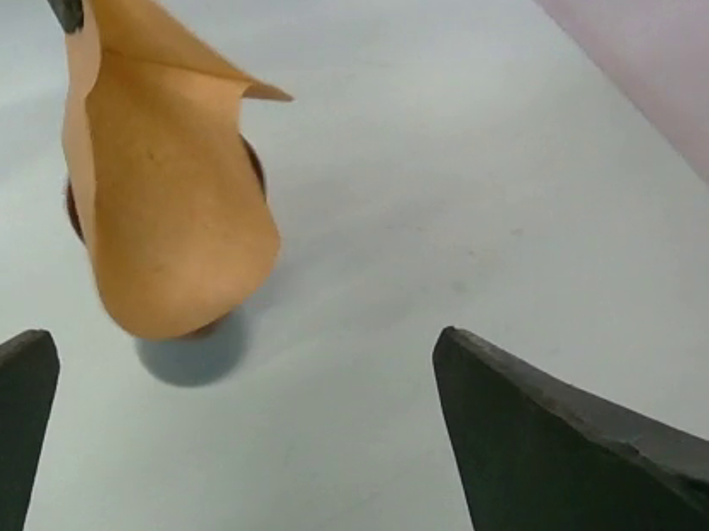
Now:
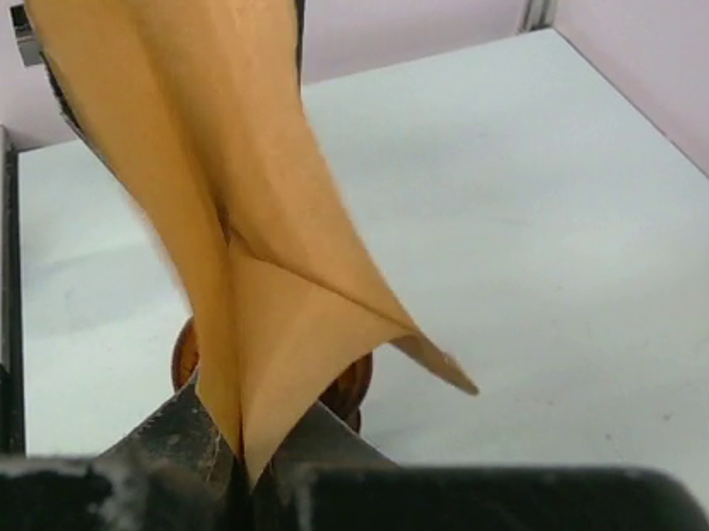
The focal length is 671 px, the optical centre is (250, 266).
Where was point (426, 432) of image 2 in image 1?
[310, 265]
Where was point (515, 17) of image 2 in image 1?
out of view
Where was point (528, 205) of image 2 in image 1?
[393, 48]
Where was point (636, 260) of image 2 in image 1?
[490, 95]
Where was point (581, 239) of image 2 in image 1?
[442, 78]
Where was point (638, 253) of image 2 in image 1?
[491, 88]
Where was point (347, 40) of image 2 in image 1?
out of view
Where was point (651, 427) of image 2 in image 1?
[505, 241]
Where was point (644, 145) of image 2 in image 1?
out of view
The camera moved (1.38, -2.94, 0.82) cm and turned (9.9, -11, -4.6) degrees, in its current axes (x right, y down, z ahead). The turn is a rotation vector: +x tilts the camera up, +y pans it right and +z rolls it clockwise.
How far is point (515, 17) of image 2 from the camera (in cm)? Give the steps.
Same point in image 1: out of view, so can't triangulate
Depth by eye ≈ 88.9 cm
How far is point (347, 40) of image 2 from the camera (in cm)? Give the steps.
Same point in image 1: out of view, so can't triangulate
Depth by eye ≈ 85.9 cm
